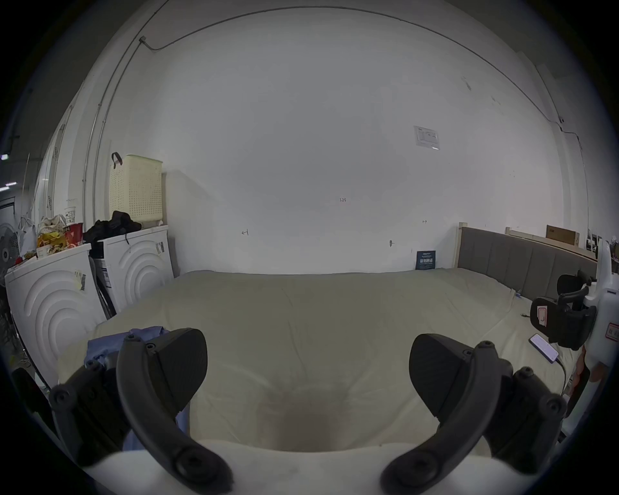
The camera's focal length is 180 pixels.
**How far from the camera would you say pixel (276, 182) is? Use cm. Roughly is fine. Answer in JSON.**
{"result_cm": 110}

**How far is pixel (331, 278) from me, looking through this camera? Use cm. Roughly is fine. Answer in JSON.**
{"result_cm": 105}

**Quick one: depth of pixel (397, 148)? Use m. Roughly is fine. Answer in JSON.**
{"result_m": 1.04}

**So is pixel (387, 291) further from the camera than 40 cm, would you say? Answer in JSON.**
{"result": true}

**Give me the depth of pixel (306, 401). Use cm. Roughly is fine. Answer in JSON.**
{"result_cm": 30}

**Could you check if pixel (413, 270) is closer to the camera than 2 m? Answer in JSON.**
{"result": true}

